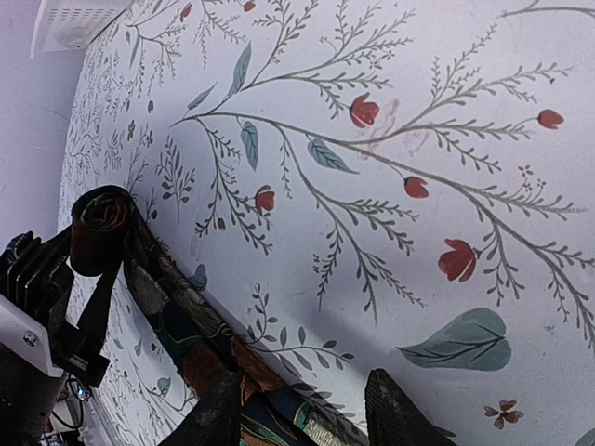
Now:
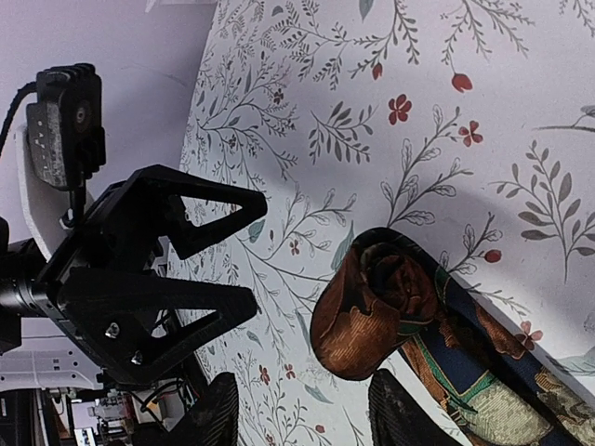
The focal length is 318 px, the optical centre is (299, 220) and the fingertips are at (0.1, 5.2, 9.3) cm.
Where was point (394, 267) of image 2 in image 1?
[107, 205]
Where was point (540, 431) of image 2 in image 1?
[162, 302]
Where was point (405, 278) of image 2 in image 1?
[113, 211]
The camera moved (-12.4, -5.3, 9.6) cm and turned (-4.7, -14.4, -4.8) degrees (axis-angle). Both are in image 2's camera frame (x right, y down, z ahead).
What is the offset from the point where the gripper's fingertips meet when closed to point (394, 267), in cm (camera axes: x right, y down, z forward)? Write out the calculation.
Same point in image 1: (107, 205)
Lens distortion: too large to triangulate
Depth by eye ~ 13.7 cm
Right of the camera ~ 4.3 cm
Down from the camera ~ 2.1 cm
Offset = (right, down, depth) - fingertips = (4.3, 2.1, 13.7) - (0.1, 5.2, 9.3) = (4.2, -3.1, 4.4) cm
Between the fingers? no
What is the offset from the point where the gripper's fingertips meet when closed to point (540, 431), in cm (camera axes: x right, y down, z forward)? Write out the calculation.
Same point in image 1: (162, 302)
Lens distortion: too large to triangulate
Depth by eye ~ 8.1 cm
Right of the camera ~ 9.6 cm
Down from the camera ~ 8.4 cm
Offset = (right, down, depth) - fingertips = (9.6, 8.4, 8.1) - (0.1, 5.2, 9.3) = (9.5, 3.2, -1.2) cm
Between the fingers? no
